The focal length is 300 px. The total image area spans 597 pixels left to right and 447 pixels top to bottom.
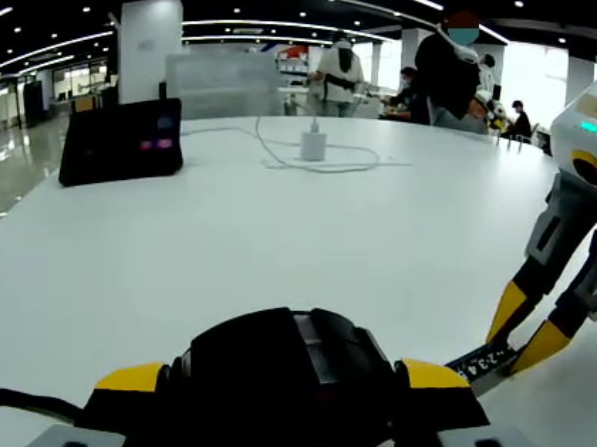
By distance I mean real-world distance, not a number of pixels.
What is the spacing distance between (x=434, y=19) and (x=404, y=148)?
17.744 feet

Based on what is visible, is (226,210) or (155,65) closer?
(226,210)

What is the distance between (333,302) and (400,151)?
579mm

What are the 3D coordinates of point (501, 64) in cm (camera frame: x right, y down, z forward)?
(400.1, -313.9, 431.5)

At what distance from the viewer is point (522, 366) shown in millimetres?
144

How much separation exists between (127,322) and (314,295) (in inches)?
5.63

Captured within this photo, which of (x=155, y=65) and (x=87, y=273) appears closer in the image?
(x=87, y=273)

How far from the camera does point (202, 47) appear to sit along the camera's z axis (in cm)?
495.3

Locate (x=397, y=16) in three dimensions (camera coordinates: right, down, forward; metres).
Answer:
(1.942, -4.036, 4.614)

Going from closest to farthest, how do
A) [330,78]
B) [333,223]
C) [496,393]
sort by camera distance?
[496,393] < [333,223] < [330,78]

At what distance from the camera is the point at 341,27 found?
510.3 cm

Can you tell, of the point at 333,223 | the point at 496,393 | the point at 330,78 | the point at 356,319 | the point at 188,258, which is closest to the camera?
the point at 496,393

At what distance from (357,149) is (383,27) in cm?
616.0

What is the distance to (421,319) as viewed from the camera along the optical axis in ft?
0.676

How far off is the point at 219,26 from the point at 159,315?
6.278m

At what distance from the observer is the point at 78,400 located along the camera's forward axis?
118mm

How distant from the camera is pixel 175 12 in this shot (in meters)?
3.303

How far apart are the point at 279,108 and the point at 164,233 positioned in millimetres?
979

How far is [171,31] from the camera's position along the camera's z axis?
341.7 cm

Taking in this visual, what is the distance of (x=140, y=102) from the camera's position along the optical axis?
0.454 metres

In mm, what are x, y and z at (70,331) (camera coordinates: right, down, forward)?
(-166, 79, 163)

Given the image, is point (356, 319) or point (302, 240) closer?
point (356, 319)

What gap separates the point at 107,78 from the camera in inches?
156.91
